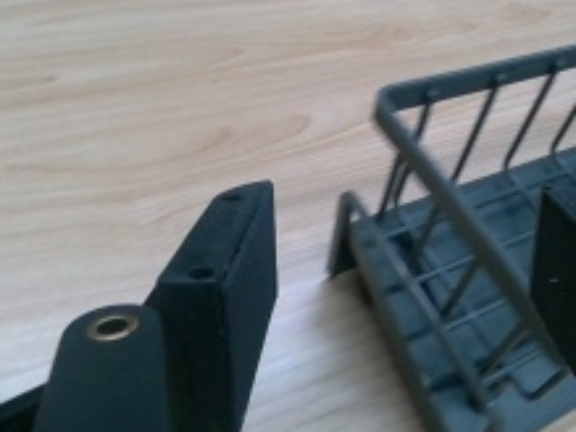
Which is at a greater distance from the camera, pixel [3, 193] or pixel [103, 88]? Answer in a sentence.
As for pixel [3, 193] and pixel [103, 88], the farther away is pixel [103, 88].
At what distance from the camera does pixel [485, 159] appear? Answer in a sentence.
In this image, the depth of pixel [485, 159] is roughly 29.7 centimetres.
between pixel [264, 372] and pixel [127, 22] which is further from camera
Answer in a sentence.
Of the two, pixel [264, 372] and pixel [127, 22], the farther is pixel [127, 22].
how far past pixel [574, 351] is pixel [456, 19], depth-wise
Answer in a sentence.
The extra depth of pixel [456, 19] over pixel [574, 351] is 29.3 centimetres.
Quick check: how far is pixel [485, 159] from pixel [103, 88]? Answer in a sentence.
Pixel [485, 159] and pixel [103, 88] are 20.3 centimetres apart.
